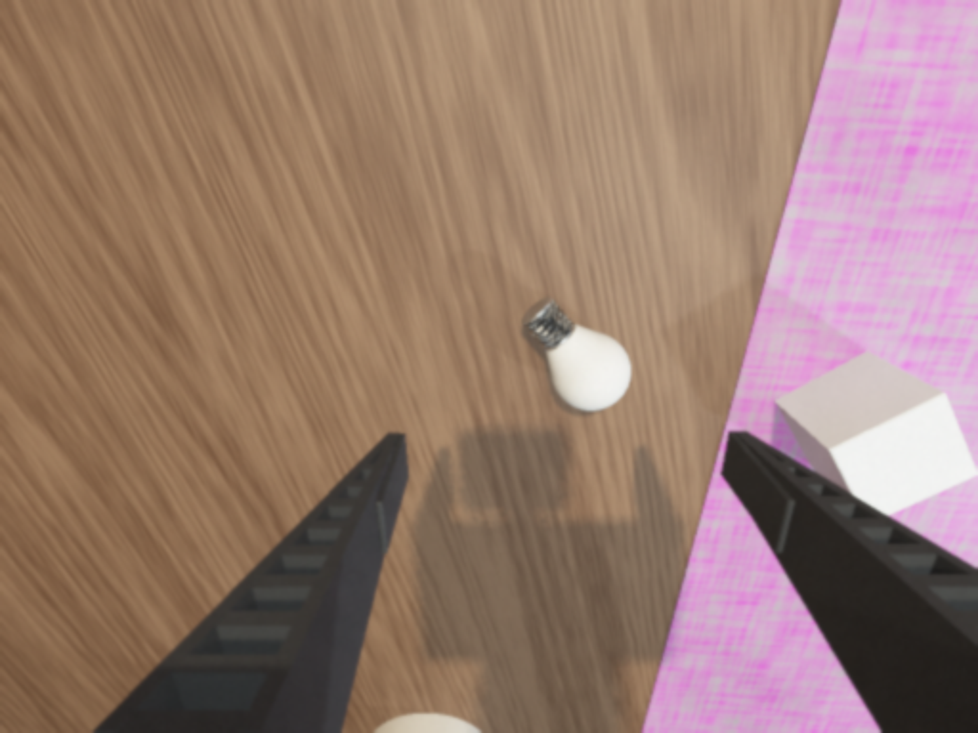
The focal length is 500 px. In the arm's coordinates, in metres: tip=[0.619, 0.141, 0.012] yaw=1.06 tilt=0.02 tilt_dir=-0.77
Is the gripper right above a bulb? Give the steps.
Bulb: pixel (579, 357)
Spot straight below the gripper: (539, 335)
Gap right in the image ~ 0.015 m
Gap up in the image ~ 0.000 m
Image right, in the arm's axes = (cos(yaw), sin(yaw)) = (cos(1.06), sin(1.06)) = (0.489, 0.872)
Image up, in the arm's axes = (-sin(yaw), cos(yaw)) = (-0.872, 0.489)
Move = gap right * image right + gap up * image up = 0.015 * (0.489, 0.872) + 0.000 * (-0.872, 0.489) = (0.007, 0.013) m
Target = tip + move = (0.619, 0.141) + (0.007, 0.013) = (0.626, 0.154) m
Length of the move = sqrt(0.007**2 + 0.013**2) = 0.015 m
Lined up (within 0.02 m)? 0.015 < 0.02, so yes
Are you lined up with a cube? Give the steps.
Cube: pixel (877, 432)
Spot straight below the gripper: (539, 335)
Gap right in the image ~ 0.130 m
Gap up in the image ~ -0.026 m
Image right, in the arm's axes = (cos(yaw), sin(yaw)) = (cos(1.06), sin(1.06)) = (0.489, 0.872)
Image up, in the arm's axes = (-sin(yaw), cos(yaw)) = (-0.872, 0.489)
Move = gap right * image right + gap up * image up = 0.130 * (0.489, 0.872) + (-0.026) * (-0.872, 0.489) = (0.086, 0.101) m
Target = tip + move = (0.619, 0.141) + (0.086, 0.101) = (0.705, 0.242) m
Length of the move = sqrt(0.086**2 + 0.101**2) = 0.133 m
Lined up (within 0.02 m)? 0.133 >= 0.02, so no
